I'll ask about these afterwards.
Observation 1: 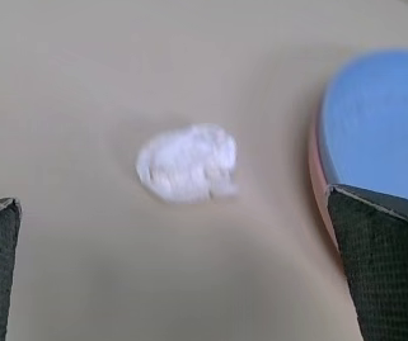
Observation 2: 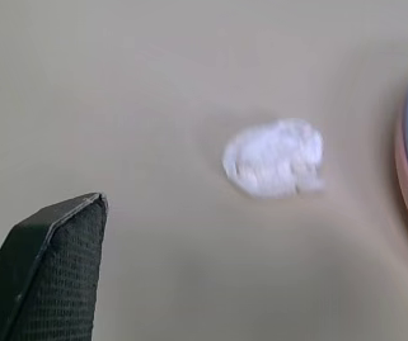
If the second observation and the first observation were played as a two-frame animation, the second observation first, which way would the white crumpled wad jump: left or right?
Left
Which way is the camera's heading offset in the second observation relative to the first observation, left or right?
Left
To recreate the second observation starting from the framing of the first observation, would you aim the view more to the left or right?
Left
